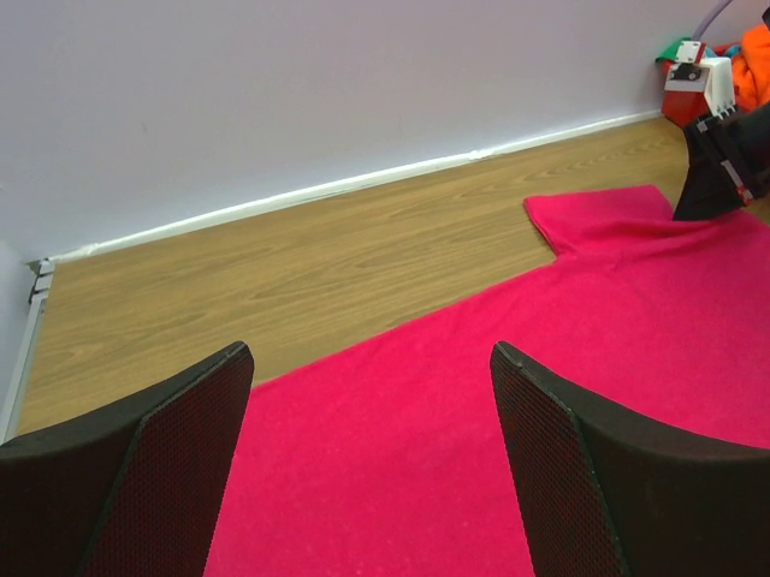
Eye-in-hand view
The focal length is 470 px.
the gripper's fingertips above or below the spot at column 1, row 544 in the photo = above
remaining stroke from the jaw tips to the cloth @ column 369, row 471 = 52 millimeters
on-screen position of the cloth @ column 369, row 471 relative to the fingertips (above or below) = below
